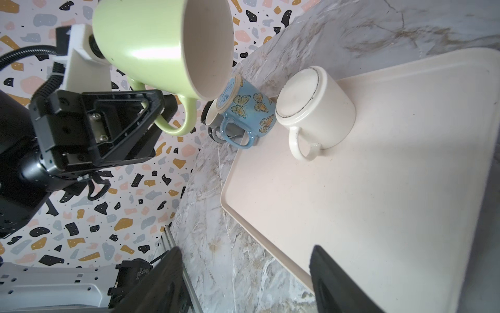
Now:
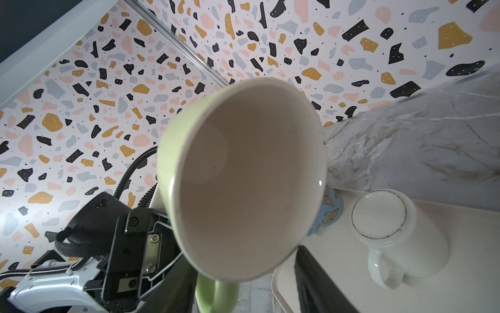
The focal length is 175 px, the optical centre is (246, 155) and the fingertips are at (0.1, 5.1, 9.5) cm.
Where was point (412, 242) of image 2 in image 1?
[324, 110]
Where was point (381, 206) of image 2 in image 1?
[299, 82]
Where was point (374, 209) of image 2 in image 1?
[293, 88]
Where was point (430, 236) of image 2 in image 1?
[339, 101]
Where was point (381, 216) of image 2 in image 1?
[298, 92]
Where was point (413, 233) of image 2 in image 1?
[324, 97]
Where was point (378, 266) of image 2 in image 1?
[297, 143]
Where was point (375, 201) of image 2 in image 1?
[294, 82]
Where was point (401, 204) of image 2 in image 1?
[315, 74]
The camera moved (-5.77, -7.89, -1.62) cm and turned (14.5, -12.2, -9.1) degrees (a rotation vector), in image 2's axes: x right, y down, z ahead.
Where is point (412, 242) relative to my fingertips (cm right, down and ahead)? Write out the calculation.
Same point in image 1: (324, 110)
Lens distortion: small, but non-square pixels can throw off triangulation
Estimated depth ≈ 20.6 cm
Right of the camera ≈ 19.6 cm
Down from the camera ≈ 9.6 cm
Offset = (right, down, depth) - fingertips = (19.6, 9.6, 20.6) - (0.1, 5.1, 9.5) = (19.5, 4.5, 11.1) cm
Between the fingers? no
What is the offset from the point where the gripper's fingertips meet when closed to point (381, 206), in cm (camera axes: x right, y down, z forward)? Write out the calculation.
Same point in image 1: (299, 82)
Lens distortion: small, but non-square pixels can throw off triangulation
Estimated depth ≈ 24.0 cm
Right of the camera ≈ 18.6 cm
Down from the camera ≈ 6.5 cm
Offset = (right, down, depth) - fingertips = (18.6, 6.5, 24.0) - (0.1, 5.1, 9.5) = (18.5, 1.4, 14.5) cm
Between the fingers? no
